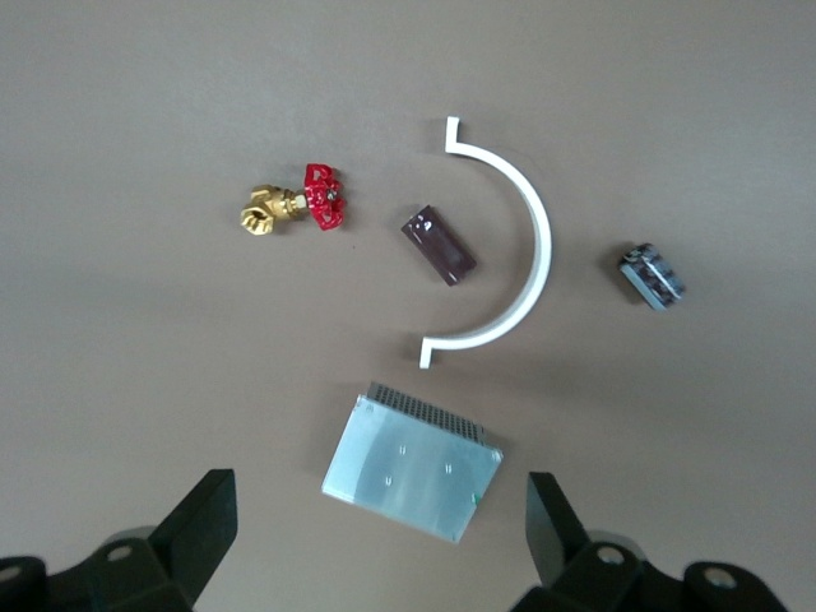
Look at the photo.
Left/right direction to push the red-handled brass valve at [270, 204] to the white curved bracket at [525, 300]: right.
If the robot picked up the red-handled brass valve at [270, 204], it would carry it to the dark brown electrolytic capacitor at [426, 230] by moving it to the right in the frame.
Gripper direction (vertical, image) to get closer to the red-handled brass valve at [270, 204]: up.
